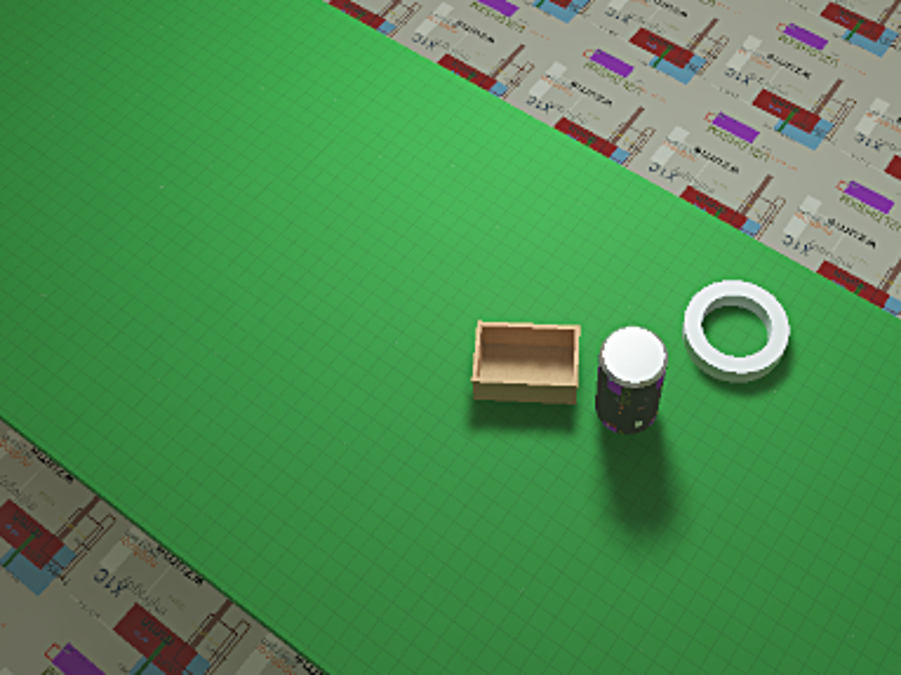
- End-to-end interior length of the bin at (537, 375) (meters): 0.099
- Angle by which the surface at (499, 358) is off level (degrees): 0
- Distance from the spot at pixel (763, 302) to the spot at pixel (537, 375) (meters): 0.257
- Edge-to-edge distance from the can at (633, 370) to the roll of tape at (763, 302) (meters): 0.058
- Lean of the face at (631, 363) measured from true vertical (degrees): 90
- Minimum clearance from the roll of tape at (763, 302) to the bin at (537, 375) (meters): 0.113
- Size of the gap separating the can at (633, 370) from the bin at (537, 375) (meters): 0.020
